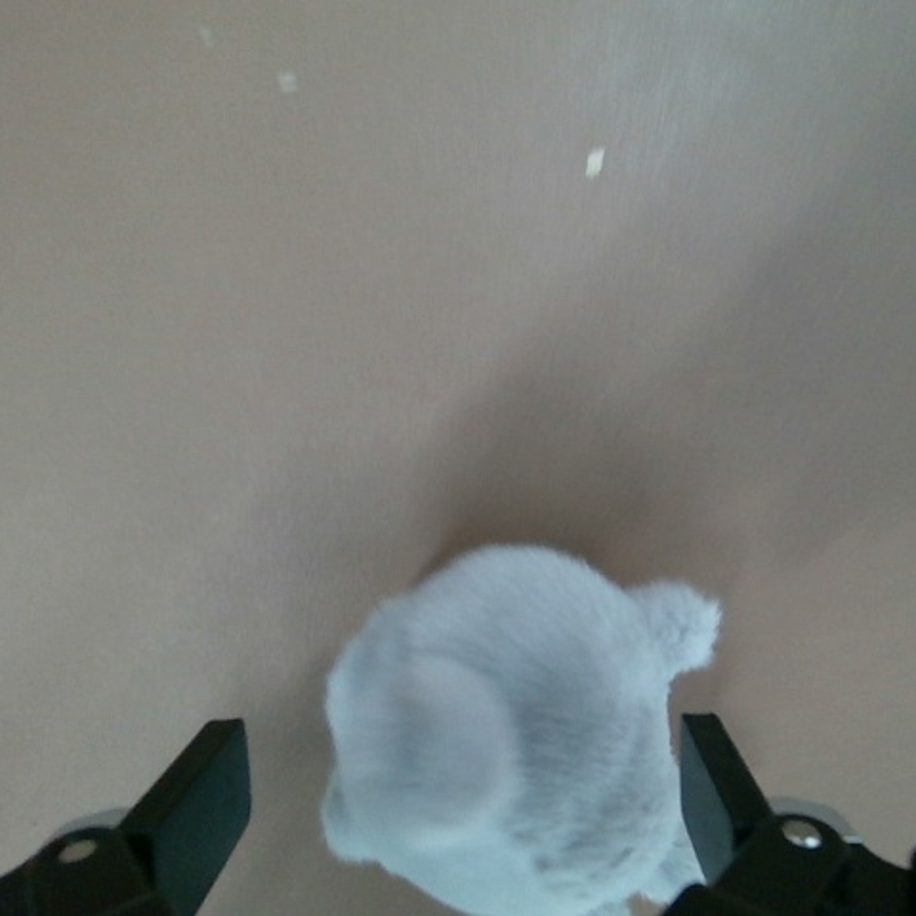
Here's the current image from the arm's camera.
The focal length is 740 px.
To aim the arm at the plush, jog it 1 centimeter right and 1 centimeter down.
